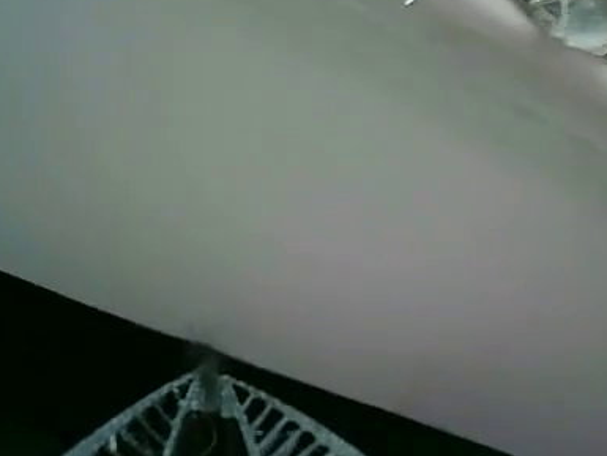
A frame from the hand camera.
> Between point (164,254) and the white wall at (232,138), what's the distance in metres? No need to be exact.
0.10 metres.
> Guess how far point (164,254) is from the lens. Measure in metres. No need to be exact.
0.43 metres.
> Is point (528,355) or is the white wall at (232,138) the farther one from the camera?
Point (528,355).
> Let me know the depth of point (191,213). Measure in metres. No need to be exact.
0.41 metres.
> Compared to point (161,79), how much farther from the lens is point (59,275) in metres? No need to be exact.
0.10 metres.
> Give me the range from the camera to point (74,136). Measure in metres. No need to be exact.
0.38 metres.
